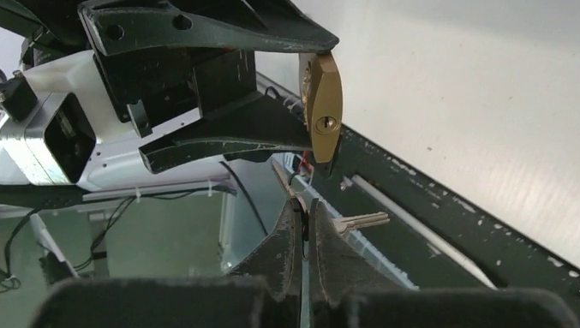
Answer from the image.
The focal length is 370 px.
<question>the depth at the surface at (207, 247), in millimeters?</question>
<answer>1028 millimeters</answer>
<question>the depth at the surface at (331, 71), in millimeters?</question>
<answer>189 millimeters</answer>
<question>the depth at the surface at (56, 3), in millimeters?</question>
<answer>241 millimeters</answer>
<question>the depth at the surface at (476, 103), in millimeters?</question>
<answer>335 millimeters</answer>
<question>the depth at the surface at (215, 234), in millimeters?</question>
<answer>1016 millimeters</answer>
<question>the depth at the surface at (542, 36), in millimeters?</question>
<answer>280 millimeters</answer>
